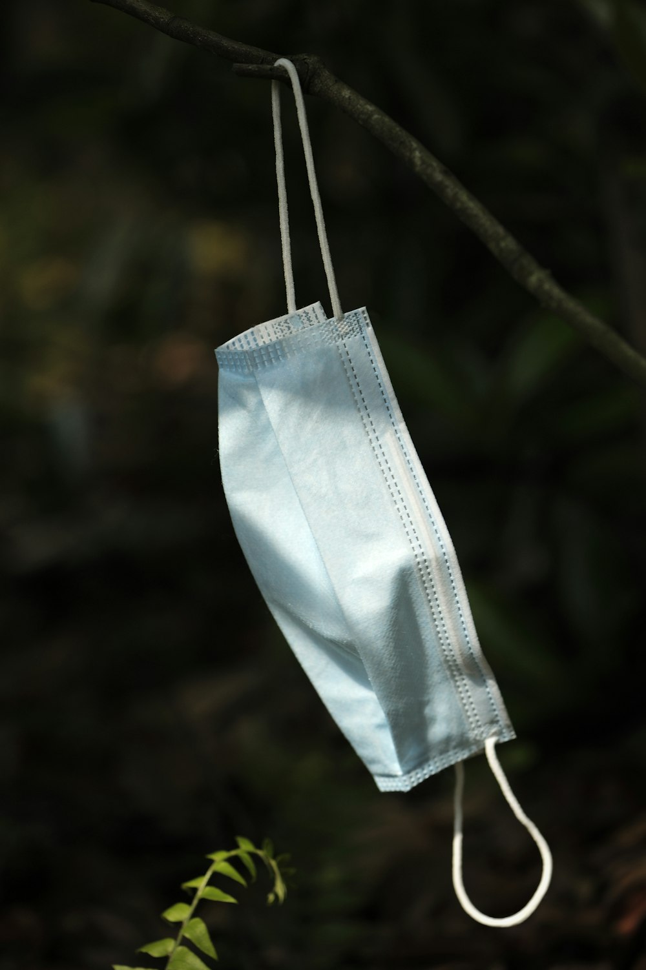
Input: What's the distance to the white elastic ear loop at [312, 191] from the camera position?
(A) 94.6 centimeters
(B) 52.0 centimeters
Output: (B)
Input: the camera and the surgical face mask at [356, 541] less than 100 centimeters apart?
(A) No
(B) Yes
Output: (B)
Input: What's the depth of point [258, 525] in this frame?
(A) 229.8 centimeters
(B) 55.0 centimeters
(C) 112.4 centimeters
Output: (B)
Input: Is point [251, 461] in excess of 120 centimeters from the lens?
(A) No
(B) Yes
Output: (A)
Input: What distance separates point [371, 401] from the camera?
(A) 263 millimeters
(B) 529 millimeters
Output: (B)
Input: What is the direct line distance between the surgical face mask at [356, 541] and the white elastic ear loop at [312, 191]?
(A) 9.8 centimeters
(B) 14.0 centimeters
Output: (B)
